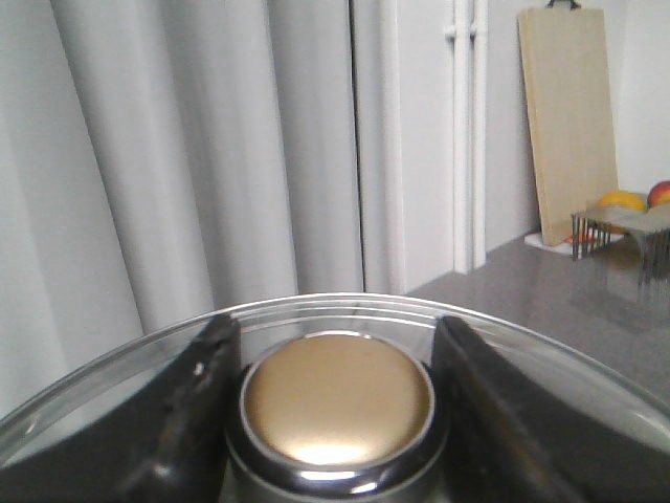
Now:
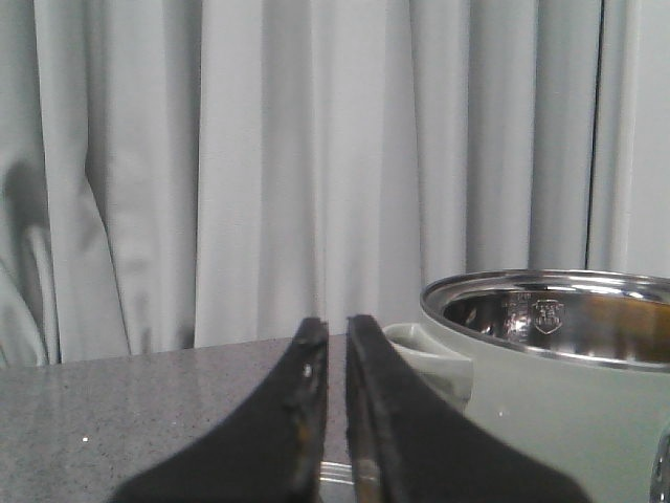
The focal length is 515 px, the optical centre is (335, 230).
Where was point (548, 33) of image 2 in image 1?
out of view
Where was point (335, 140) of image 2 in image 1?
out of view
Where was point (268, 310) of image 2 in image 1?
out of view
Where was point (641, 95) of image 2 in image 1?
[405, 43]
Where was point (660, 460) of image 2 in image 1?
out of view
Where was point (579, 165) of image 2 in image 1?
[343, 140]
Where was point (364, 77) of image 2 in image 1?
out of view
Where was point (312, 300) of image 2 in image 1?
out of view
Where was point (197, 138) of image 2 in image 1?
out of view
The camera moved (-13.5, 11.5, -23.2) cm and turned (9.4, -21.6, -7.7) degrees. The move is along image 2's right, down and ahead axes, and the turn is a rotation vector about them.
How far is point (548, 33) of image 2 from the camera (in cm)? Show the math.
In image 1: out of view, so can't triangulate
Depth by eye: about 81.3 cm
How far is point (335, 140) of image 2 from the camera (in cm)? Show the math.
In image 1: out of view, so can't triangulate
Depth by eye: about 70.5 cm
